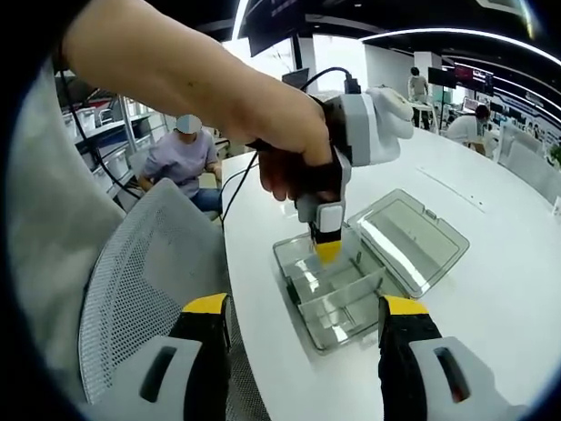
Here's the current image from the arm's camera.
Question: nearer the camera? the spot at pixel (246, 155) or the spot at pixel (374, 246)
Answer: the spot at pixel (374, 246)

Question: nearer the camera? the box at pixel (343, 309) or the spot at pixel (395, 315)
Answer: the spot at pixel (395, 315)

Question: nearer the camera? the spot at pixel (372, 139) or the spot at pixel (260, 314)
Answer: the spot at pixel (372, 139)

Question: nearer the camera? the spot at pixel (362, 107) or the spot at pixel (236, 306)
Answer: the spot at pixel (362, 107)

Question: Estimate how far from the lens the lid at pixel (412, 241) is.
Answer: 22.1 cm

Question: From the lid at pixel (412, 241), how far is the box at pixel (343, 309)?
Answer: 13.6 cm

